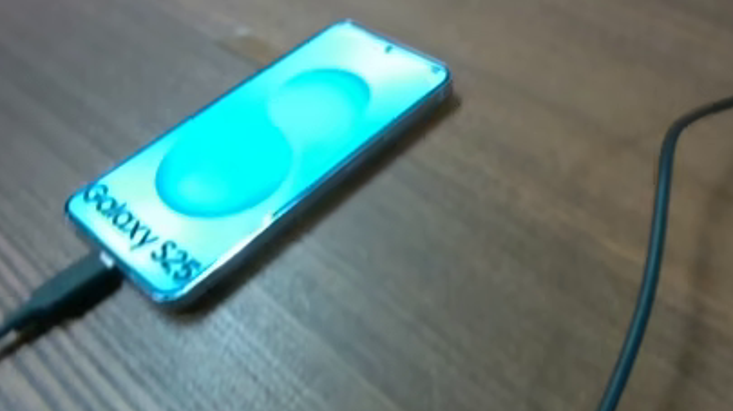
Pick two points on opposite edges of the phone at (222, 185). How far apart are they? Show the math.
Physical size ~ 14.4 cm
Edge pixels: (112, 259), (421, 53)
Apparent size = sqrt((421 - 112)**2 + (259 - 53)**2) = 371 px
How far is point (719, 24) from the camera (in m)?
0.271
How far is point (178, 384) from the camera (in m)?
0.172
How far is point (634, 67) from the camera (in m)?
0.253
